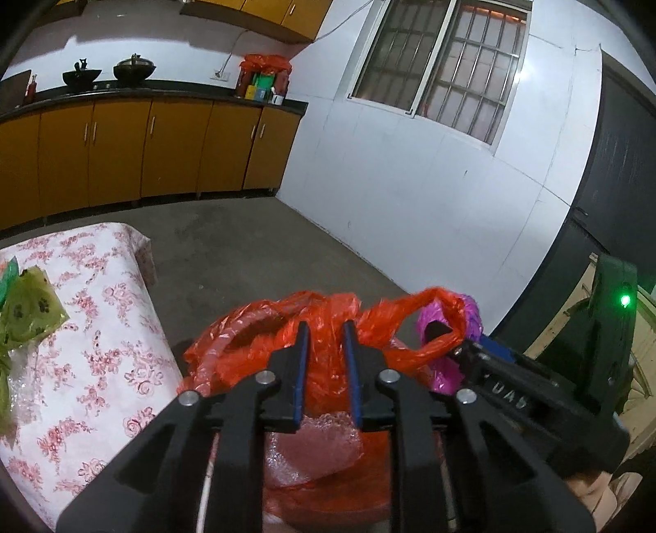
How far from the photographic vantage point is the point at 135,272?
28.4 cm

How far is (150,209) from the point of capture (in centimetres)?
131.5

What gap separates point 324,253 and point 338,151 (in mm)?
722

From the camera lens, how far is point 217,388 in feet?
0.634

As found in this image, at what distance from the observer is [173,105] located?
41.12 inches

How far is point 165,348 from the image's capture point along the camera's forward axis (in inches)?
8.86

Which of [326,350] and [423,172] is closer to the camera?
[326,350]

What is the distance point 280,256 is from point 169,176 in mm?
929

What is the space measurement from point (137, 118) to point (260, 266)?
1.161 metres

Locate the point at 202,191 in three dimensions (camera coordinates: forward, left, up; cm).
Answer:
(157.6, 87.8, 54.5)

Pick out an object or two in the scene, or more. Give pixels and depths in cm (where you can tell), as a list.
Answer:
- crumpled red plastic bag [328,369]: 11.4 cm
- orange-red bag [328,488]
- white wall [431,184]: 123.8 cm
- pink floral cloth [94,361]

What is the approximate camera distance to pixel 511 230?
0.986 m

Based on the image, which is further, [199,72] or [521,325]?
[199,72]

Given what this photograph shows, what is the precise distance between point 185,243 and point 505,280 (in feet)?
5.475

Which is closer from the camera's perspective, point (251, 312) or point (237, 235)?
point (251, 312)

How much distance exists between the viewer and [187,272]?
1.017 m

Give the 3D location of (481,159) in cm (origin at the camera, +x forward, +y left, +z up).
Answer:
(101.7, -78.4, 55.3)

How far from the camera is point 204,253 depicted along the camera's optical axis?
1.164 meters
